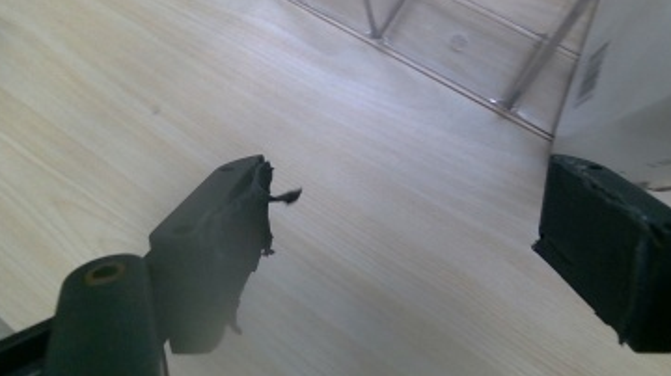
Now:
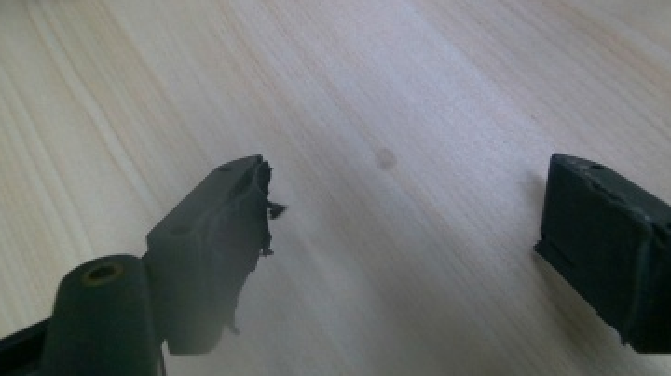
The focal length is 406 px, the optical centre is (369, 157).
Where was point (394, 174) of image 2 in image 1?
[161, 115]
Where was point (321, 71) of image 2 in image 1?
[117, 79]
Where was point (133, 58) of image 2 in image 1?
[19, 105]
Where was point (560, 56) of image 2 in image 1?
[220, 36]
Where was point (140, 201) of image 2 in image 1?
[48, 173]
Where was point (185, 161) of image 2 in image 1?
[64, 145]
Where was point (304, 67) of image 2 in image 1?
[109, 80]
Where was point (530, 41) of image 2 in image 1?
[206, 33]
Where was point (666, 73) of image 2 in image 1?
[263, 29]
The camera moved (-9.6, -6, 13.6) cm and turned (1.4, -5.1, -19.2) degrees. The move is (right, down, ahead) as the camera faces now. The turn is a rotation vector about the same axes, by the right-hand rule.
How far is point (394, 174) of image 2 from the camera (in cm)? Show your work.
Match in image 1: (161, 115)
Lens distortion: small
Without the rotation = (161, 115) rotated by (-1.4, 5.1, 19.2) degrees = (227, 69)
Parallax in x = 227 - 394 = -167 px
Pixels from centre = 227 - 369 = -142 px
Depth = (focal length × move right - pixels from centre × move ahead) / parallax = (406 × (-9.6) - (-142) × 13.6) / (-167) = (-3897.6 - (-1931.2)) / (-167) = -1966.4 / (-167) = 11.8 cm
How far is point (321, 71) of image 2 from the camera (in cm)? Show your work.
Match in image 1: (117, 79)
Lens distortion: small
Without the rotation = (117, 79) rotated by (-1.4, 5.1, 19.2) degrees = (201, 24)
Parallax in x = 201 - 321 = -120 px
Pixels from centre = 201 - 369 = -168 px
Depth = (focal length × move right - pixels from centre × move ahead) / parallax = (406 × (-9.6) - (-168) × 13.6) / (-120) = (-3897.6 - (-2284.8)) / (-120) = -1612.8 / (-120) = 13.4 cm
